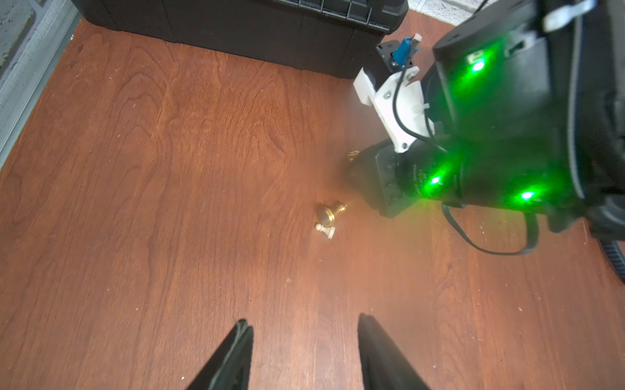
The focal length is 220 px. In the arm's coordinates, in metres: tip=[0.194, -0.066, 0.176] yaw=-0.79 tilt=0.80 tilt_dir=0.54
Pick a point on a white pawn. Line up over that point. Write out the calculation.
White pawn: pixel (328, 230)
Where the gripper would land: (274, 289)
Offset right in the image ≈ 0.065 m
Offset up in the image ≈ 0.065 m
Image right, in the arm's axes = (cos(yaw), sin(yaw)) = (cos(-0.79), sin(-0.79)) = (0.704, -0.710)
Image up, in the arm's axes = (-sin(yaw), cos(yaw)) = (0.710, 0.704)
Move = offset right × image right + offset up × image up = 0.065 × (0.704, -0.710) + 0.065 × (0.710, 0.704) = (0.092, 0.000) m
New position = tip + move = (0.194, -0.066) + (0.092, 0.000) = (0.286, -0.066) m
Distance to move = √(0.092² + 0.000²) = 0.092 m
Lined up before the move (within 0.02 m)? 0.092 ≥ 0.02, so no
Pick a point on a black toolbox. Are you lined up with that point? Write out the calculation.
Black toolbox: pixel (317, 35)
Where the gripper would land: (274, 289)
Offset right in the image ≈ 0.042 m
Offset up in the image ≈ 0.309 m
Image right, in the arm's axes = (cos(yaw), sin(yaw)) = (cos(-0.79), sin(-0.79)) = (0.704, -0.710)
Image up, in the arm's axes = (-sin(yaw), cos(yaw)) = (0.710, 0.704)
Move = offset right × image right + offset up × image up = 0.042 × (0.704, -0.710) + 0.309 × (0.710, 0.704) = (0.249, 0.188) m
New position = tip + move = (0.194, -0.066) + (0.249, 0.188) = (0.443, 0.122) m
Distance to move = √(0.249² + 0.188²) = 0.312 m
Lined up (within 0.02 m)? 0.312 ≥ 0.02, so no
